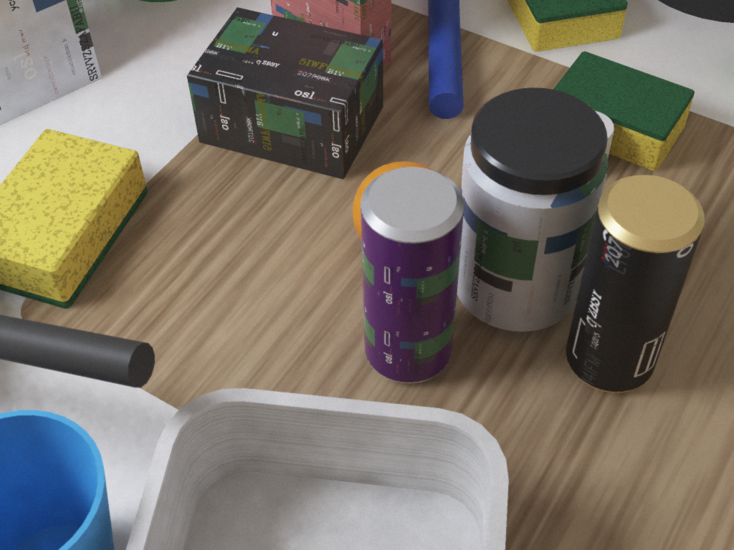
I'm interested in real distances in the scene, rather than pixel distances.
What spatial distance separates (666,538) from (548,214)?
18.3 centimetres

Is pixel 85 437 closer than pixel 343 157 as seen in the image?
Yes

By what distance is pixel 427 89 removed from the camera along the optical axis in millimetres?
793

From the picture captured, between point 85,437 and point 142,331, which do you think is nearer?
point 85,437

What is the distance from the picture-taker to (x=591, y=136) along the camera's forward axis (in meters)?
0.562

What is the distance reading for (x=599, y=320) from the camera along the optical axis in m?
0.573

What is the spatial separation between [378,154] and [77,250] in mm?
223

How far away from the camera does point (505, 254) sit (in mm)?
591

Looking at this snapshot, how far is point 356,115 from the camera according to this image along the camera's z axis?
721 millimetres

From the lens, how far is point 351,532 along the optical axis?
0.561 metres

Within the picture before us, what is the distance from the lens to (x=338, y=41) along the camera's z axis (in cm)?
73.2

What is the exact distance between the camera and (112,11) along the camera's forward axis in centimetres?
86.3

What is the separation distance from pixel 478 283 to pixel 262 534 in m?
0.191

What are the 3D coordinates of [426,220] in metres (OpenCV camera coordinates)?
(0.030, -0.027, 0.527)

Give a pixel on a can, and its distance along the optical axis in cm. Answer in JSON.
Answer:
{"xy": [632, 281], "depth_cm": 53.7}

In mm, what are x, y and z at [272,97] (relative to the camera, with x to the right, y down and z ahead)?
(-62, -118, 697)

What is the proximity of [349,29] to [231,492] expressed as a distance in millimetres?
358

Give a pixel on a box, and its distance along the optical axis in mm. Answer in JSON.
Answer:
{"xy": [288, 92], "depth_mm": 698}

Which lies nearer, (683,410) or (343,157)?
(683,410)
